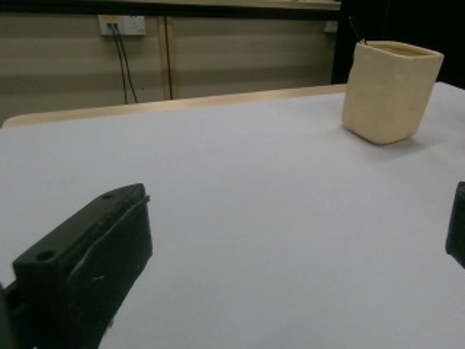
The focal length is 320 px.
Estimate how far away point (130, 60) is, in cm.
133.6
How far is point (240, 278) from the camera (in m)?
0.207
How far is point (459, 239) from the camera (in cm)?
9.2
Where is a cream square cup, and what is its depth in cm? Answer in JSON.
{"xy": [395, 69], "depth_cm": 33.8}
